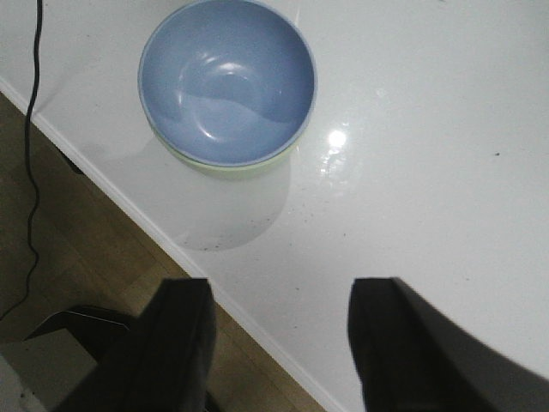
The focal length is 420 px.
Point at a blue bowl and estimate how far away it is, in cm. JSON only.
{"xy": [227, 81], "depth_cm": 37.6}
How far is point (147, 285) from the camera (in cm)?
106.3
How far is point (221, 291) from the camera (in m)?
0.332
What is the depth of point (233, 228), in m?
0.352
